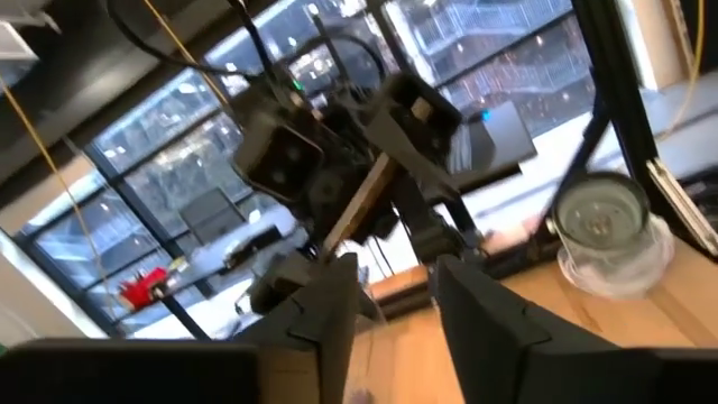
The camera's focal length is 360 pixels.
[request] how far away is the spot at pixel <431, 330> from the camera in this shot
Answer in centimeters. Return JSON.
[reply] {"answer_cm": 68.3}
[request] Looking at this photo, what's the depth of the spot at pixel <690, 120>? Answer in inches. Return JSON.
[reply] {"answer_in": 94.0}
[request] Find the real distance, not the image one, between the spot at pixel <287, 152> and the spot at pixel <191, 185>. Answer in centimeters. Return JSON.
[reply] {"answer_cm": 396.4}
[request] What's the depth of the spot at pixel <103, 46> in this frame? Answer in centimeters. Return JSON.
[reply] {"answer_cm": 317.7}
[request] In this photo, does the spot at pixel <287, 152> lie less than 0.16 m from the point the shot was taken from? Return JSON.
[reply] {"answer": false}
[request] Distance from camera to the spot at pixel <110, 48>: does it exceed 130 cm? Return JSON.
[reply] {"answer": true}
